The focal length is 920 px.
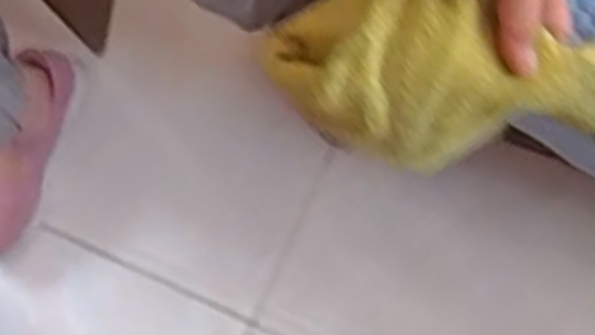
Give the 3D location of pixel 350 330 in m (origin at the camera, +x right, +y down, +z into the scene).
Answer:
(0.067, 0.204, 1.166)

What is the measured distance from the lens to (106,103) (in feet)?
4.10

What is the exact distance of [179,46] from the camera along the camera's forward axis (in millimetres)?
1245

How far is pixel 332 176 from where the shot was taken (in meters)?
1.22

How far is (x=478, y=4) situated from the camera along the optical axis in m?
0.47

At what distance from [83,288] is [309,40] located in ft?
2.54

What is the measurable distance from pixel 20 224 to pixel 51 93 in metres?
0.17

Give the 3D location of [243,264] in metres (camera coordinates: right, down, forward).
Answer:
(-0.069, 0.124, 1.197)

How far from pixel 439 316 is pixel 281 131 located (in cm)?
31.5

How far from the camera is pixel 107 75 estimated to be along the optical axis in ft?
4.11

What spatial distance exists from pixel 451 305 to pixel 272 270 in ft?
0.77

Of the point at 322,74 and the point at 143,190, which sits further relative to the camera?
the point at 143,190

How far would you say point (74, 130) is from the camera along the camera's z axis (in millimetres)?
1246

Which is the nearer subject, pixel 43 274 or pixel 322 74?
pixel 322 74

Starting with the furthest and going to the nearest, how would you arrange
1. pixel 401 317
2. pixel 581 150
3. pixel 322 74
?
pixel 401 317, pixel 581 150, pixel 322 74

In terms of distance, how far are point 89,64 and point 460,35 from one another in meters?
0.87

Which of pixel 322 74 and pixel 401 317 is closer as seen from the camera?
pixel 322 74

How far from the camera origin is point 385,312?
118.0 centimetres

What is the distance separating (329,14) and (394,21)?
0.05 m

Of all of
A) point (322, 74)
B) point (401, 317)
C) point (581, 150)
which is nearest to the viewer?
point (322, 74)

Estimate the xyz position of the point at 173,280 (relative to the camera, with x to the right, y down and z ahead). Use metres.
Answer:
(-0.159, 0.145, 1.204)

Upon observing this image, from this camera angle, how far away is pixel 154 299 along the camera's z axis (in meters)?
1.20

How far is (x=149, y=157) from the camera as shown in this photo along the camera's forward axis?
4.062 feet
